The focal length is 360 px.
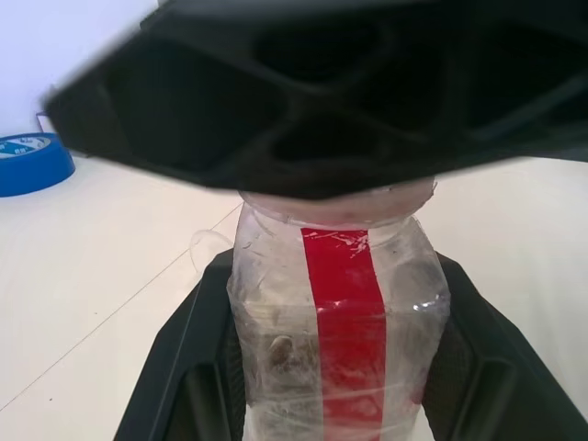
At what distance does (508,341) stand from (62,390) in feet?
0.835

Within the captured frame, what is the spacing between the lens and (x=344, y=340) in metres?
0.060

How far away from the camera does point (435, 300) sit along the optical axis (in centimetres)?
6.0

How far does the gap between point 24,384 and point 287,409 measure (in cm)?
23.8

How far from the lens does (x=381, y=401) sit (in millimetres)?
67

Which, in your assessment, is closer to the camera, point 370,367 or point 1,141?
point 370,367

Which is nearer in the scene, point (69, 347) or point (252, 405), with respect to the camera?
point (252, 405)

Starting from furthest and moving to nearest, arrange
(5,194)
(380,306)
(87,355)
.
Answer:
1. (5,194)
2. (87,355)
3. (380,306)

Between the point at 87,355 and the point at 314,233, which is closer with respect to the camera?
the point at 314,233

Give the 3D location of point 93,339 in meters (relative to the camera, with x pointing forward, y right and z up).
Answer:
(0.253, -0.142, -0.083)

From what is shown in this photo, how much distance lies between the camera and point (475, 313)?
6.2 cm

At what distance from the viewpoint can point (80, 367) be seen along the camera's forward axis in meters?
0.234

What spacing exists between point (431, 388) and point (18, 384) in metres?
0.262

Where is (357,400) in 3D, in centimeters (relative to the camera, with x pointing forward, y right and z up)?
(6.6, 1.2, -3.3)

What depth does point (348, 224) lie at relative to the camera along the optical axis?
61mm

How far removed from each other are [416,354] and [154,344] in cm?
4.5

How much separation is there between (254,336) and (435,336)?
3.1 cm

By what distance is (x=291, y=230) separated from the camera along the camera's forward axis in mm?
65

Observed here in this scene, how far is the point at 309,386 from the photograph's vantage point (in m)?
0.065

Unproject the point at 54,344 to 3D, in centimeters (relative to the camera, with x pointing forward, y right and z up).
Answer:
(25.0, -16.7, -8.6)

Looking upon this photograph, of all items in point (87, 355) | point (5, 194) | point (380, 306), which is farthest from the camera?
point (5, 194)

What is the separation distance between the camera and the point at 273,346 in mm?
62

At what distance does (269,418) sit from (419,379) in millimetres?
30
